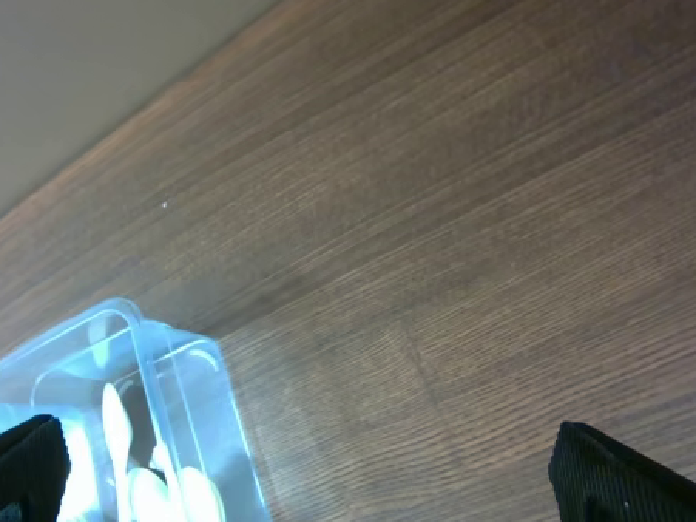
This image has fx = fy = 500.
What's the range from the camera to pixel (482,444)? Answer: ~11 in
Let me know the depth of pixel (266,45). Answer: ~16 in
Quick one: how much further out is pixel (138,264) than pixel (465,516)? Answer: ~5 in
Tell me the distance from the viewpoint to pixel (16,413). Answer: ~13 in
